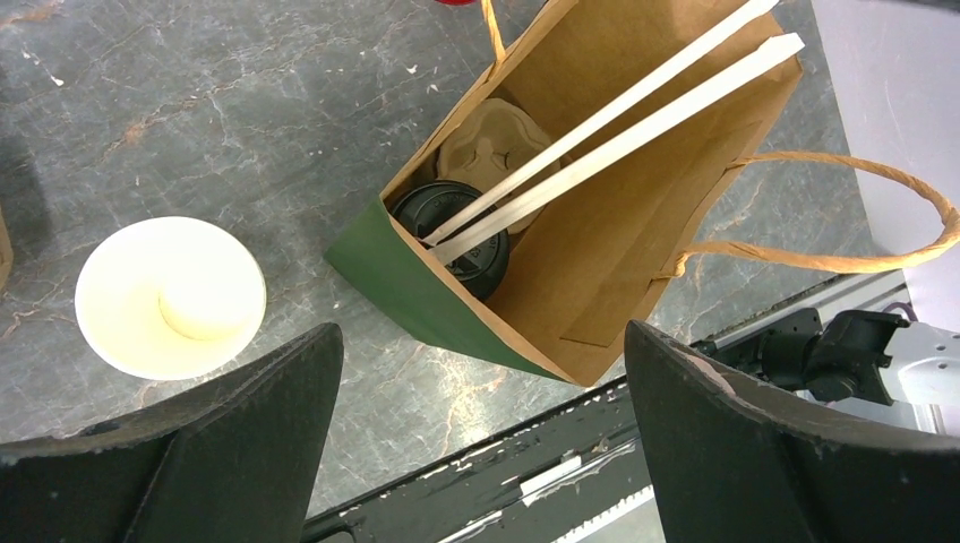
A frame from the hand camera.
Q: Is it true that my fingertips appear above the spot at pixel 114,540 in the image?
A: Yes.
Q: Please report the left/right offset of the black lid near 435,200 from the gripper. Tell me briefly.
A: Roughly 3.1 centimetres to the left.
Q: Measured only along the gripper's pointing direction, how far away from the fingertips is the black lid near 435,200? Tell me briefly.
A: Around 15.8 centimetres to go.
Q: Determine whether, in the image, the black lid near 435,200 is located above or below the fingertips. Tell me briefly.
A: The black lid near 435,200 appears above the fingertips in the image.
